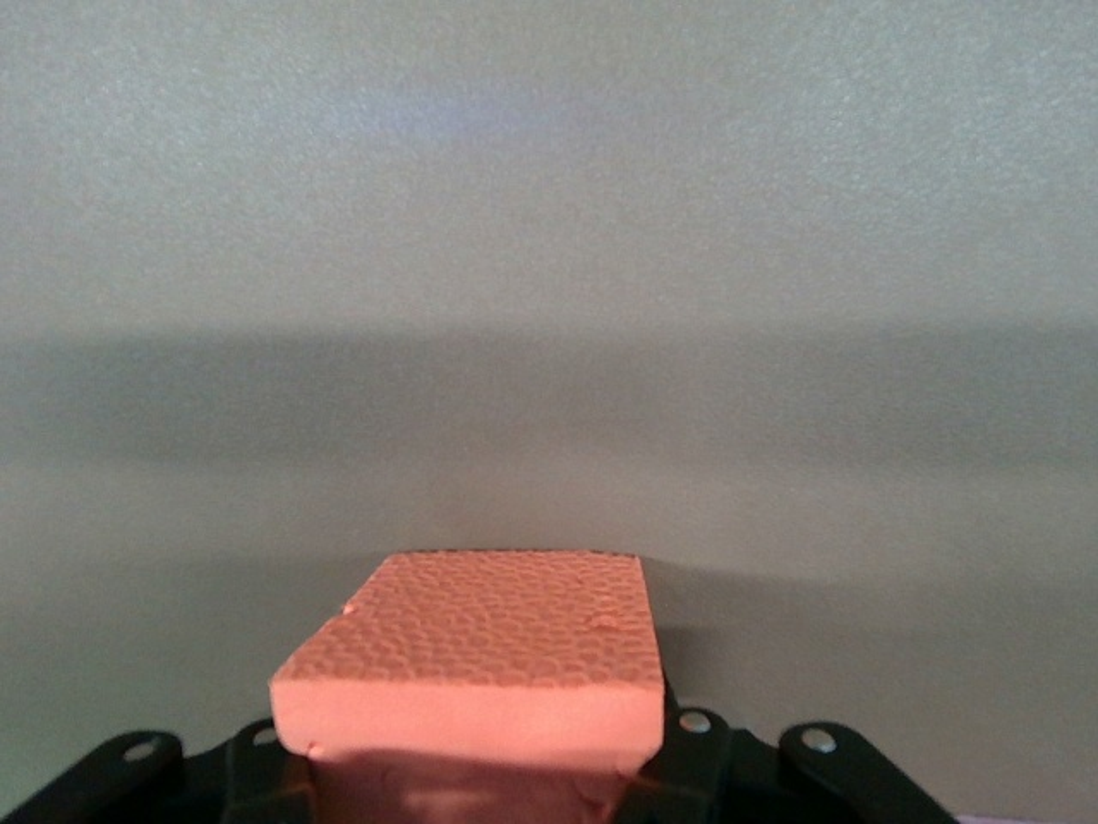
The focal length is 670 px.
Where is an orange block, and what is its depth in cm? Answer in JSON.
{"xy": [472, 663], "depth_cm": 10.9}
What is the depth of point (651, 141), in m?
0.132
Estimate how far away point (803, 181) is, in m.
0.131
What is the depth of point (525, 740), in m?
0.103
